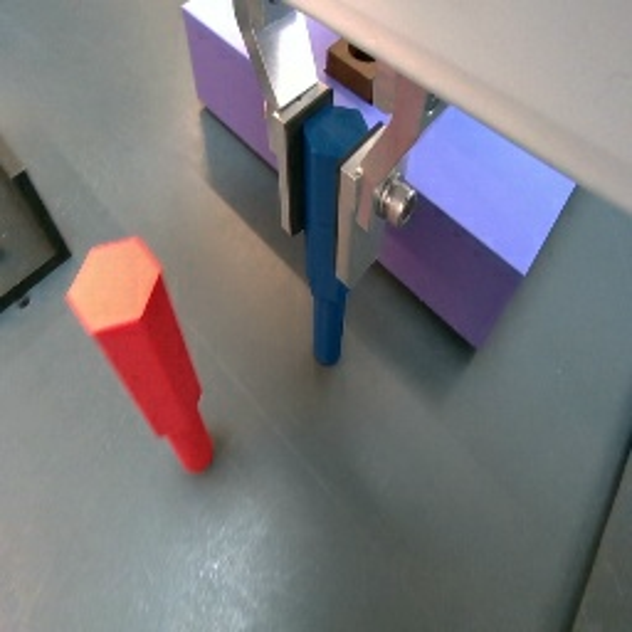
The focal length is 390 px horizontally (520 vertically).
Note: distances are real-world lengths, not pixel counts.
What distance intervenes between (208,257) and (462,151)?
0.144 metres

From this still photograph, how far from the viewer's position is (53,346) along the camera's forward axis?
0.651ft

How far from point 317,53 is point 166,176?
0.113 meters

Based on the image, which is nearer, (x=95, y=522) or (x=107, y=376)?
(x=95, y=522)

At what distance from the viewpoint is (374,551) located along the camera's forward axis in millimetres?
165

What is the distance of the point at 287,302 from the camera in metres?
0.215

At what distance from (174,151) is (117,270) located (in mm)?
187

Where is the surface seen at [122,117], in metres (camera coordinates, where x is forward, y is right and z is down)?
(0.275, -0.134, -0.107)

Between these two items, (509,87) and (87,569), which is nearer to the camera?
(509,87)

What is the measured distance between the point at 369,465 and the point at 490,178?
11.7cm

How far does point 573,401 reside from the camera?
19.7 cm

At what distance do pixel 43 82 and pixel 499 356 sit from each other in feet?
1.141

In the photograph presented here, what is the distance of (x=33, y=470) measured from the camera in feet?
0.567

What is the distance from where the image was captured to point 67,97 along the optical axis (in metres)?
0.282

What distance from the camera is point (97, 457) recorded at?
0.176 m

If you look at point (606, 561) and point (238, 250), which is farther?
point (238, 250)

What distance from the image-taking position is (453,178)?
7.16 inches

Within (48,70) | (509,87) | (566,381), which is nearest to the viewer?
(509,87)

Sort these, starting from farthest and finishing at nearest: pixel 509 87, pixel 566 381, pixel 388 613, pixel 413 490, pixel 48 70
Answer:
pixel 48 70
pixel 566 381
pixel 413 490
pixel 388 613
pixel 509 87

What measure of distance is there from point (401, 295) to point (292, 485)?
3.96 inches

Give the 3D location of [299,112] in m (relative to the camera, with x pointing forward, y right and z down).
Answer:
(0.131, -0.003, -0.052)

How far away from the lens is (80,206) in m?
0.239

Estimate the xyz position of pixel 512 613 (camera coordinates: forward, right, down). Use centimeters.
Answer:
(15.7, 8.4, 9.2)
